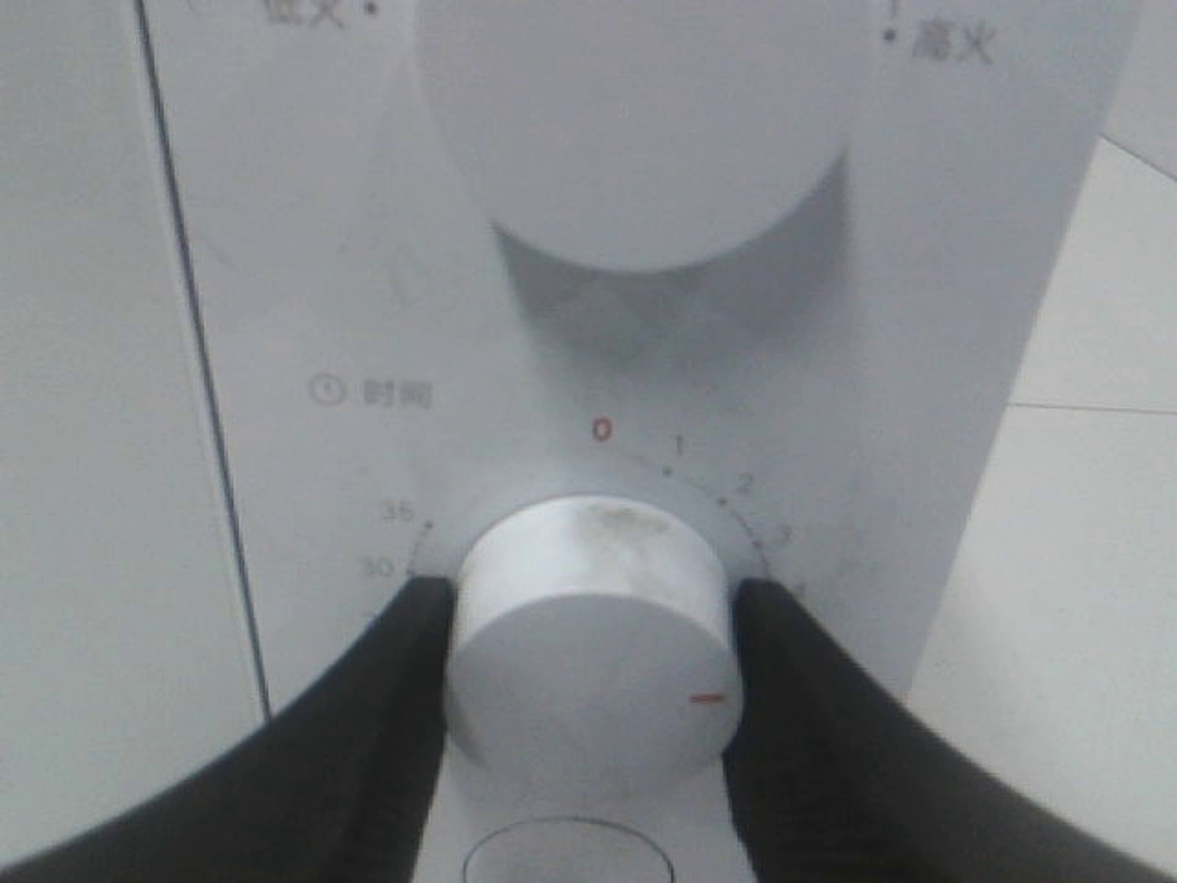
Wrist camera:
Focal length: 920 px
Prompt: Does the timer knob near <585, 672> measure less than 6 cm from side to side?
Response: yes

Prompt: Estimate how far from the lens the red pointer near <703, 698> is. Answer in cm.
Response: 10.6 cm

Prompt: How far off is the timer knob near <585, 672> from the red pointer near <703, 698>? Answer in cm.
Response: 1.4 cm

